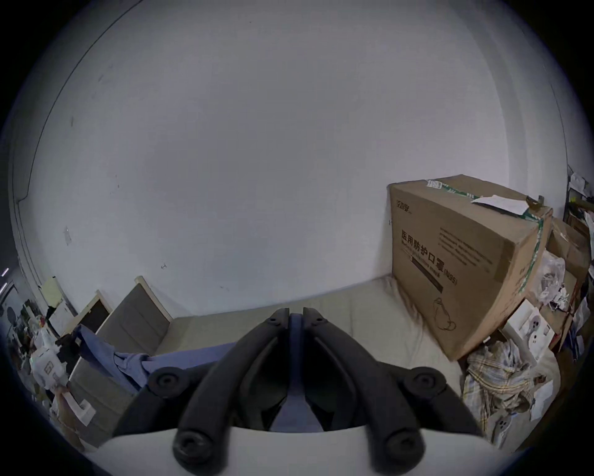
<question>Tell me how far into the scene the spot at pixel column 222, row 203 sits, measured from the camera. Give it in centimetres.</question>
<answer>about 71 cm</answer>
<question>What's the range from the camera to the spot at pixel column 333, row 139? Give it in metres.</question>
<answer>about 0.62 m</answer>
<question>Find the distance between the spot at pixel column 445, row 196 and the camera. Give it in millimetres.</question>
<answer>about 451 mm</answer>
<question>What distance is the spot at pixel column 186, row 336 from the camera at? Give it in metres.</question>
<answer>about 0.80 m</answer>
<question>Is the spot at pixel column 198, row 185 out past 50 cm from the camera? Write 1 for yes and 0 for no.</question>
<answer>1</answer>
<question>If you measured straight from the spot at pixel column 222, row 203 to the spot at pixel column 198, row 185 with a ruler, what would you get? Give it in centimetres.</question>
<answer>about 14 cm</answer>
